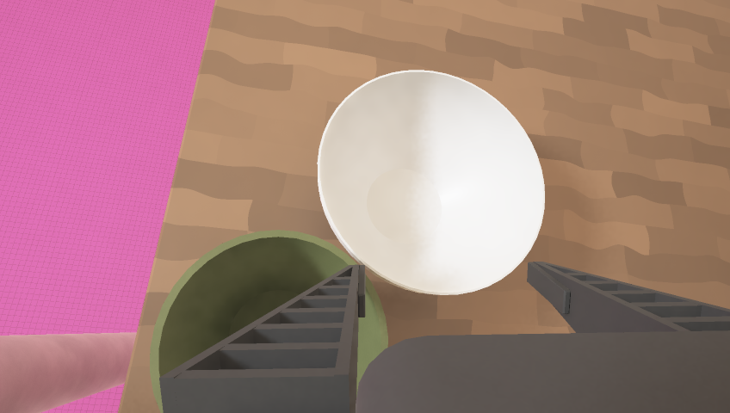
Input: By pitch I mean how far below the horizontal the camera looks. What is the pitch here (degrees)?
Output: 70
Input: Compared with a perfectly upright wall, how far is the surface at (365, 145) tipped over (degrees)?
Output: 40
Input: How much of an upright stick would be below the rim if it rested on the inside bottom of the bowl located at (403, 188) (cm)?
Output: 6.3
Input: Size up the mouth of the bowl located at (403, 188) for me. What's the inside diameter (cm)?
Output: 13.3
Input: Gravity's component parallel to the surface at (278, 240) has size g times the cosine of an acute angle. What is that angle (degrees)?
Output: 10
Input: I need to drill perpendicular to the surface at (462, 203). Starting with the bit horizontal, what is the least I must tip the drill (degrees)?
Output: 44
